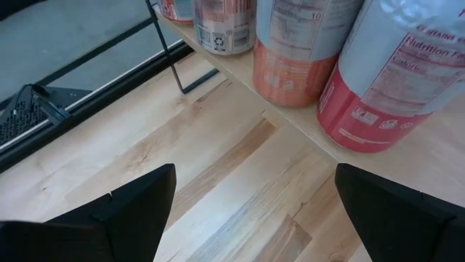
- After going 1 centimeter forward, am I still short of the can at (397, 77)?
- yes
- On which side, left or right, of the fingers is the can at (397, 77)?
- For the can at (397, 77), it's right.
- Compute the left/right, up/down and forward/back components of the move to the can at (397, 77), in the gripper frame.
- Go 7.2 cm to the right, 4.2 cm up and 2.3 cm forward.
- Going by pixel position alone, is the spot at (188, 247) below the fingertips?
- Yes.
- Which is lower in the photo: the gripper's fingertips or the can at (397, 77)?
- In the photo, the gripper's fingertips appear lower than the can at (397, 77).
